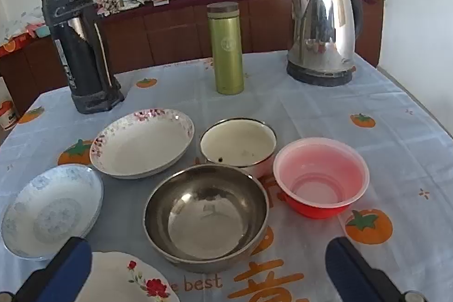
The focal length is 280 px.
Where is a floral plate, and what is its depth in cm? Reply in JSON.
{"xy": [144, 141], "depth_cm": 49.0}
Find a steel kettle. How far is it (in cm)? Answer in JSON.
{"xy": [326, 4], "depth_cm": 47.3}
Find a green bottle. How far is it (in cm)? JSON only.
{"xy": [224, 21], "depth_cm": 48.2}
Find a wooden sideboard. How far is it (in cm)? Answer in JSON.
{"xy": [147, 35], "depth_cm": 209.3}
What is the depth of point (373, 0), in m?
1.806
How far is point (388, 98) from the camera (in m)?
0.505
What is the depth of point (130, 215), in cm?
36.4
